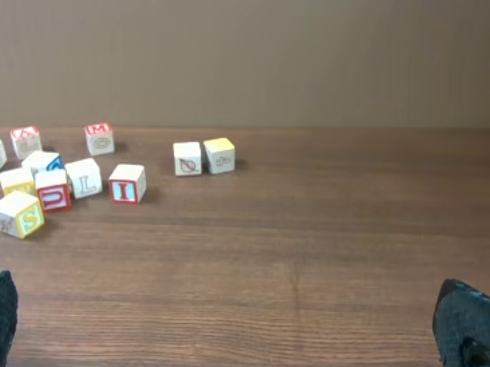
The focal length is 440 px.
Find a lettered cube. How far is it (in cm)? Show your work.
Position in the image: (18, 210)
Opposite edges: (7, 196), (30, 234)
Apparent size = sqrt((30 - 7)**2 + (234 - 196)**2) = 44 px
True size ~ 4.2 cm
Distance from the camera = focal length * true size / apparent size = 440 * 4.2 / 44 = 42.0 cm
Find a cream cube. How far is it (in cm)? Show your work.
Position in the image: (83, 169)
Opposite edges: (80, 161), (89, 195)
Apparent size = sqrt((89 - 80)**2 + (195 - 161)**2) = 35 px
True size ~ 3.7 cm
Distance from the camera = focal length * true size / apparent size = 440 * 3.7 / 35 = 46.5 cm
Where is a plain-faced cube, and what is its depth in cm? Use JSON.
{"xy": [23, 135], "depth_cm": 54.0}
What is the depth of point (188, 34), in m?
0.58
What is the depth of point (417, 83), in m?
0.61
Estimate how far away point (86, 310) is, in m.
0.33
